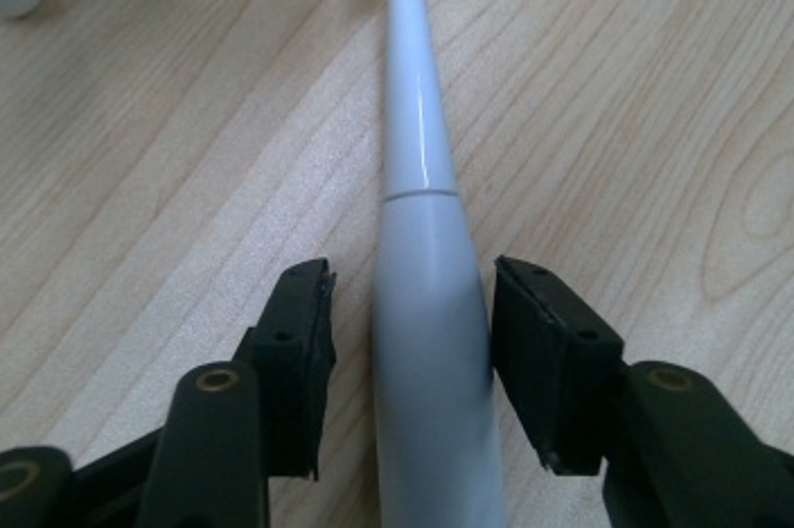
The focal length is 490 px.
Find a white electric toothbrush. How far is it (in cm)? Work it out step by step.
Pixel: (425, 339)
Opposite edges: (376, 275), (479, 268)
Apparent span = sqrt((479 - 376)^2 + (275 - 268)^2) = 103 px
Actual span: about 1.9 cm
Distance = focal length * actual span / apparent span = 490 * 1.9 / 103 = 9.0 cm
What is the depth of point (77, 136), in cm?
11.2
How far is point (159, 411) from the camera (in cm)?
10.9
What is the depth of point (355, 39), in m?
0.117
